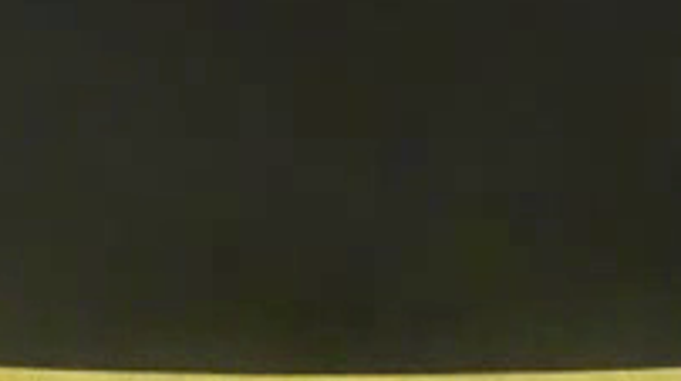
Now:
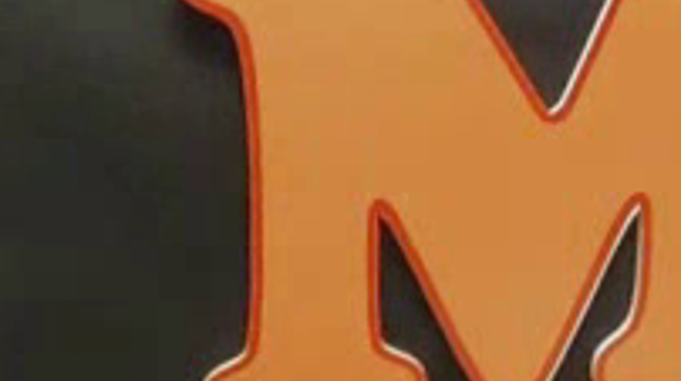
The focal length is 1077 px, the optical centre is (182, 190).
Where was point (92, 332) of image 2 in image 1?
out of view
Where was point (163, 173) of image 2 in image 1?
out of view
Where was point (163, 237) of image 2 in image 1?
out of view
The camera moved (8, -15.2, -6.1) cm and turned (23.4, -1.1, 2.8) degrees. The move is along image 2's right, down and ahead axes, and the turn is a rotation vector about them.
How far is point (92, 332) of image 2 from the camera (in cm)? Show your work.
Same point in image 1: out of view, so can't triangulate
Estimated depth ≈ 54.0 cm
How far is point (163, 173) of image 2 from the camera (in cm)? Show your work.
Same point in image 1: out of view, so can't triangulate
Estimated depth ≈ 53.0 cm
